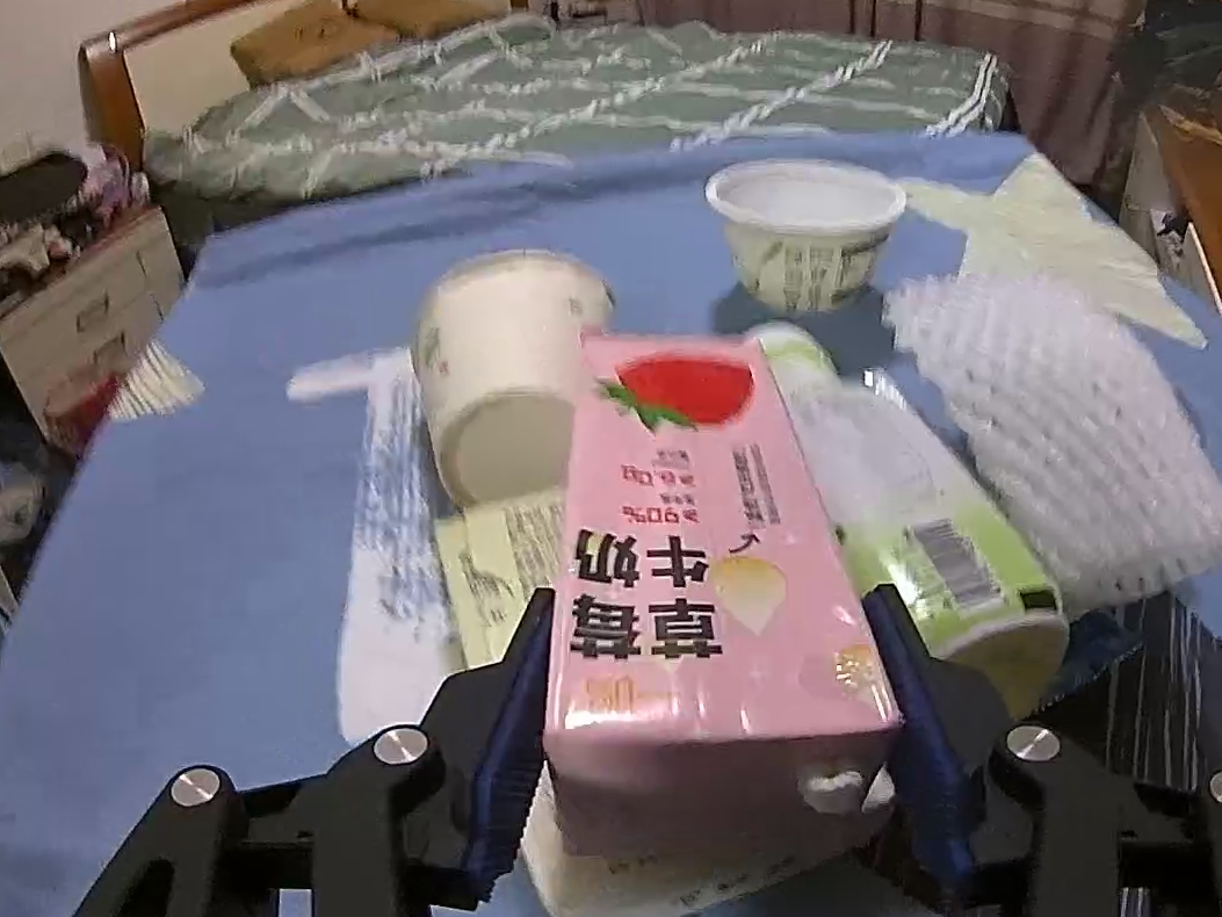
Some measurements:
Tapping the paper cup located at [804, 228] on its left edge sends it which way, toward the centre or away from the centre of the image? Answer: away from the centre
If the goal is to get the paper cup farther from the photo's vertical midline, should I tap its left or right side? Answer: left
